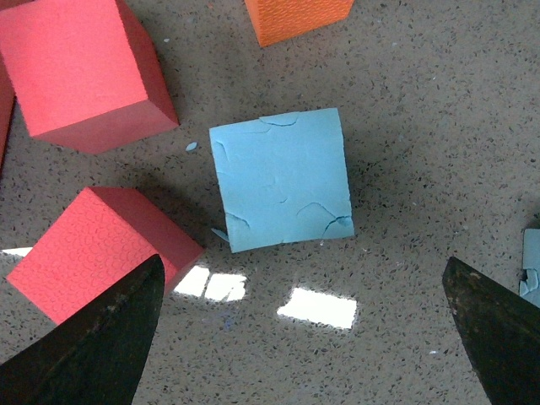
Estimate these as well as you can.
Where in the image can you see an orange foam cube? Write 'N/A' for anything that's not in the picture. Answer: (295, 17)
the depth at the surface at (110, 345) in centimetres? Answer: 7.1cm or so.
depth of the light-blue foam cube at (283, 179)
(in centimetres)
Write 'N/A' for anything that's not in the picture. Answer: Estimated at 15.5cm.
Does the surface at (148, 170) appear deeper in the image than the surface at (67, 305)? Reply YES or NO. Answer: YES
